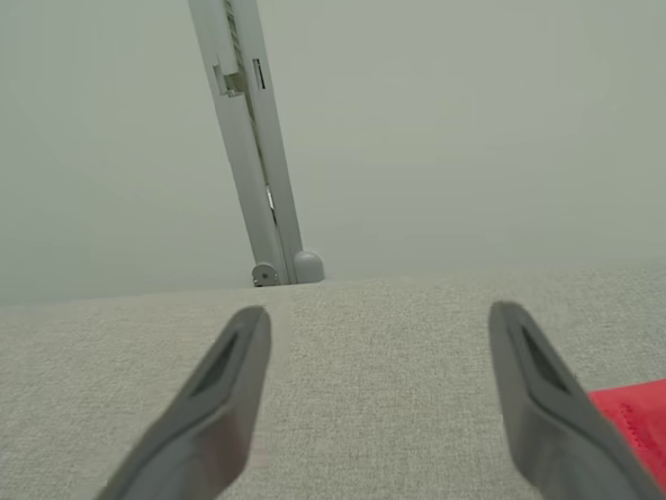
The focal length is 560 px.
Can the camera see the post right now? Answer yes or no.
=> Yes.
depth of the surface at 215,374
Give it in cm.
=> 9.3 centimetres.
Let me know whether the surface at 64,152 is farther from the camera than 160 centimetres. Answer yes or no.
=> No.
